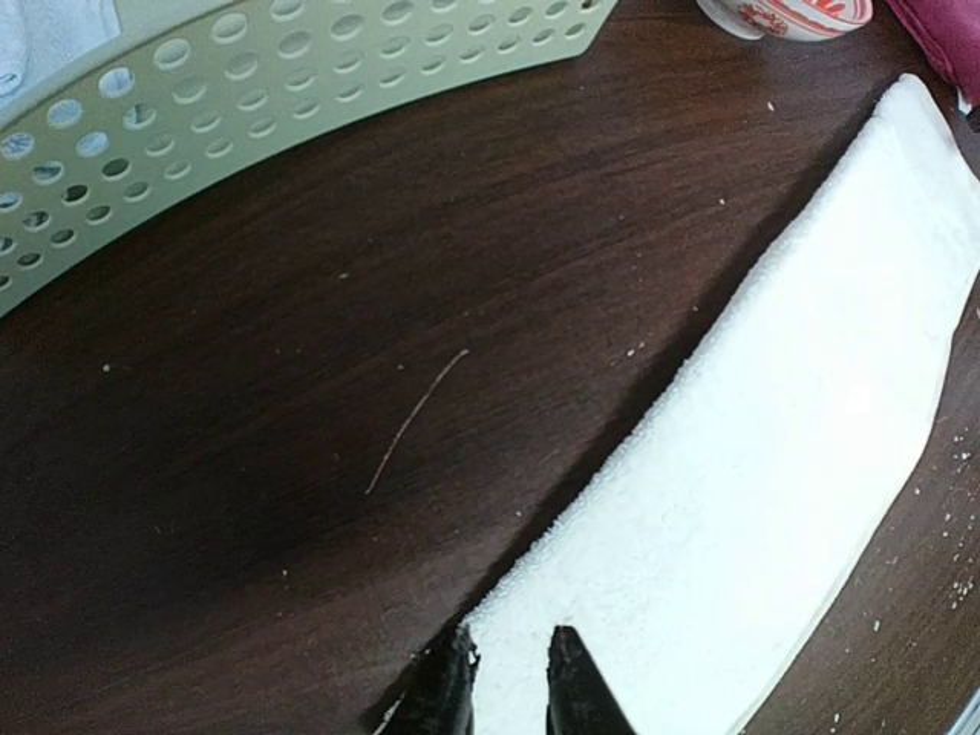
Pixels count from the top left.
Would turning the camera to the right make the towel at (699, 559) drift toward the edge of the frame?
no
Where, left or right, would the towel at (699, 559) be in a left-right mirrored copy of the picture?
left
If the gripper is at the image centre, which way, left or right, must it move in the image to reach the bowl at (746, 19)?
right
